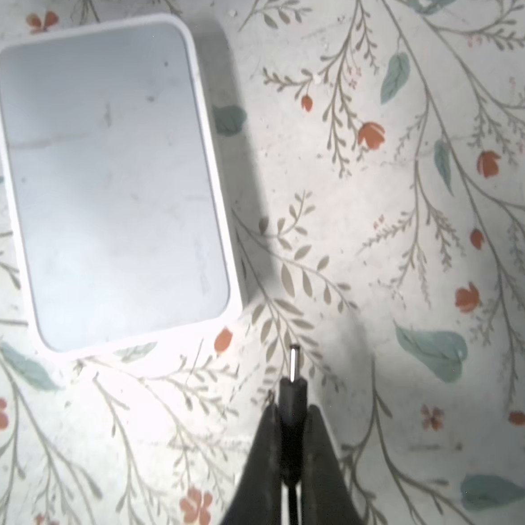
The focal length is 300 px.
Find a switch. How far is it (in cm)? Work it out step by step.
Pixel: (112, 183)
Opposite edges: (8, 208), (219, 170)
Size in pixels = √((219 − 8)² + (208 − 170)²) = 214 px
Real size ≈ 7.3 cm
Distance from the camera = focal length × real size ÷ size in pixels = 300 × 7.3 ÷ 214 = 10.2 cm
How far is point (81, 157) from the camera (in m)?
0.104
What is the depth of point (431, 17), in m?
0.134
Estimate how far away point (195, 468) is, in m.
0.121
